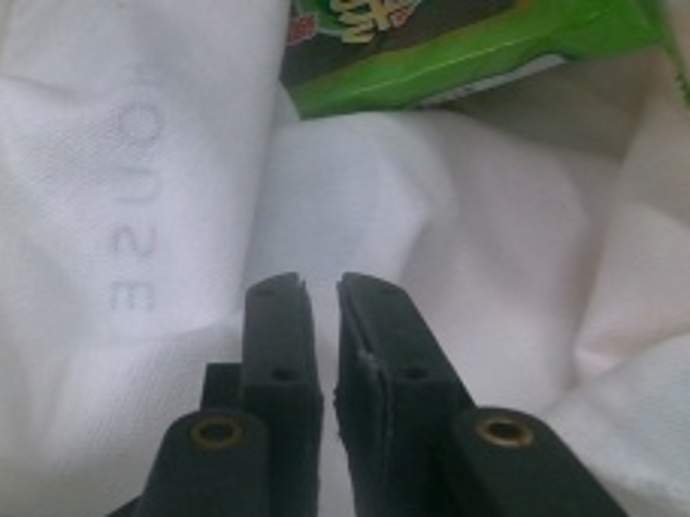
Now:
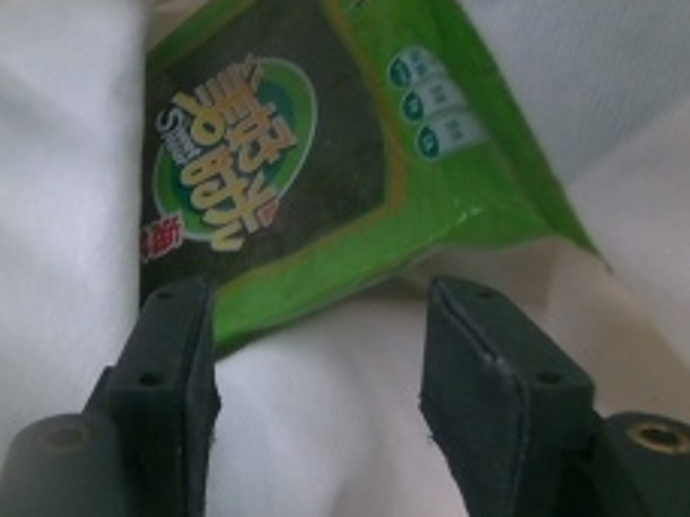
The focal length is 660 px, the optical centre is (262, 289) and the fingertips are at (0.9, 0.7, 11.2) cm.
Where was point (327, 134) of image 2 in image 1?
out of view
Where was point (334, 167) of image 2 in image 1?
out of view
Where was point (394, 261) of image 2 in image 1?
[516, 48]
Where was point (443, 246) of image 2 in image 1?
[560, 44]
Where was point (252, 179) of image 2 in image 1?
out of view
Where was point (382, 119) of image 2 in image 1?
out of view
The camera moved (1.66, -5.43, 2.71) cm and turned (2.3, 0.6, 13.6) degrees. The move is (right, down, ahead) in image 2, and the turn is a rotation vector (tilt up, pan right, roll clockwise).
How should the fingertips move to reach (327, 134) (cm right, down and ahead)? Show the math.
Same point in image 1: out of view, so can't triangulate
Depth ≈ 14.5 cm
Right of the camera = (x - centre x) * depth / focal length = (327 - 262) * 14.5 / 660 = 1.4 cm
Down from the camera = (y - centre y) * depth / focal length = (134 - 289) * 14.5 / 660 = -3.4 cm
Offset = (right, down, depth) - fingertips = (1.4, -3.4, 14.5) - (0.9, 0.7, 11.2) = (0.5, -4.1, 3.3) cm
If I closed now, would that point be between the fingertips? no
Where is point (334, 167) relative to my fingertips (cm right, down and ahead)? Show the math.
Same point in image 1: out of view, so can't triangulate
Depth ≈ 14.0 cm
Right of the camera = (x - centre x) * depth / focal length = (334 - 262) * 14.0 / 660 = 1.5 cm
Down from the camera = (y - centre y) * depth / focal length = (167 - 289) * 14.0 / 660 = -2.6 cm
Offset = (right, down, depth) - fingertips = (1.5, -2.6, 14.0) - (0.9, 0.7, 11.2) = (0.6, -3.3, 2.8) cm
If I closed now, would that point be between the fingertips? no
